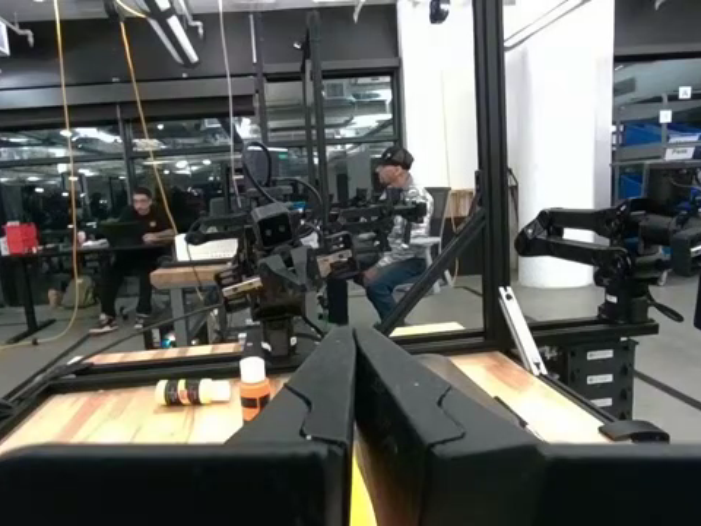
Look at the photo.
Tell me the distance from the viewpoint to the surface at <349, 98>. [centimeters] 449 cm
Looking at this photo, would you say the surface at <25, 89> is nearer to the camera than the surface at <165, 241>? No
Along the viewing direction, how far away is the surface at <231, 48> (centimeters)? 412 cm
Is it the case that the surface at <193, 249> is closer to the camera than the surface at <546, 363>? No
Can you tell if the surface at <681, 405> is more than 500 cm away from the camera? No
What's the spatial distance between the surface at <349, 98> and the surface at <165, 241> (centimeters)? 218 cm
